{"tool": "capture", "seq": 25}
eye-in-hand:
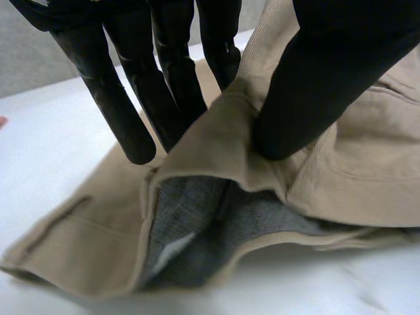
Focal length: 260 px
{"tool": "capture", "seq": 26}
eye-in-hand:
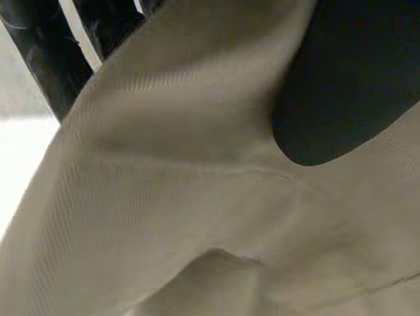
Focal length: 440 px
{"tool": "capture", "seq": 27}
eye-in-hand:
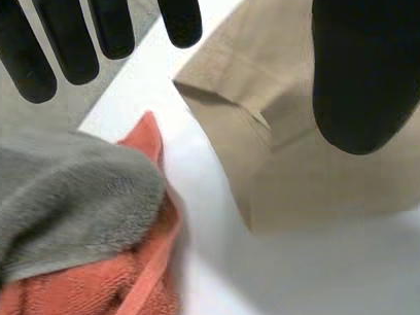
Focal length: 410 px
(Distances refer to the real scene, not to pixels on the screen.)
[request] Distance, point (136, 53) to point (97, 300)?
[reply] About 45.8 centimetres apart.
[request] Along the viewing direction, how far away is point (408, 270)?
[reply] The depth is 17.5 centimetres.
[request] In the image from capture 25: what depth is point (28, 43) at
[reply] Approximately 53.0 centimetres.
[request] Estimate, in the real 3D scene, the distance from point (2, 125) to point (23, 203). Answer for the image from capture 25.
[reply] Best guess: 23.3 centimetres.
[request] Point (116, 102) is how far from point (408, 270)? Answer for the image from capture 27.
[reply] Roughly 43.4 centimetres.
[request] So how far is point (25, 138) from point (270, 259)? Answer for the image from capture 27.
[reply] That's roughly 24.8 centimetres.
